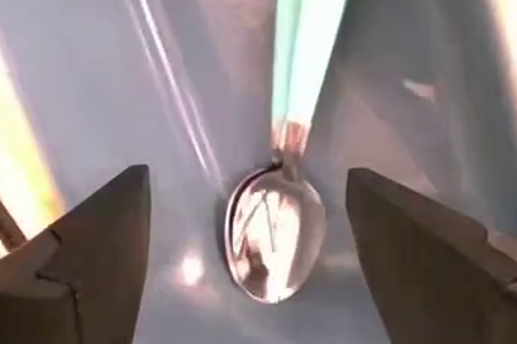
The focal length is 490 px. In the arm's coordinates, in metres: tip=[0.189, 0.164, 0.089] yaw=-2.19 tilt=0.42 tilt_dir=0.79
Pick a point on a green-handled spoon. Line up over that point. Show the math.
Green-handled spoon: pixel (304, 57)
Where the gripper would land: (343, 83)
Error right in the image ≈ -0.010 m
Error up in the image ≈ 0.014 m
Image right, in the arm's axes = (cos(yaw), sin(yaw)) = (cos(-2.19), sin(-2.19)) = (-0.580, -0.814)
Image up, in the arm's axes = (-sin(yaw), cos(yaw)) = (0.814, -0.580)
Move = error right * image right + error up * image up = -0.010 * (-0.580, -0.814) + 0.014 * (0.814, -0.580) = (0.017, 0.000) m
New position = tip + move = (0.189, 0.164) + (0.017, 0.000) = (0.206, 0.164) m
Distance to move = sqrt(0.017^2 + 0.000^2) = 0.017 m
Lined up before moving (within 0.02 m)? 0.017 < 0.02, so yes
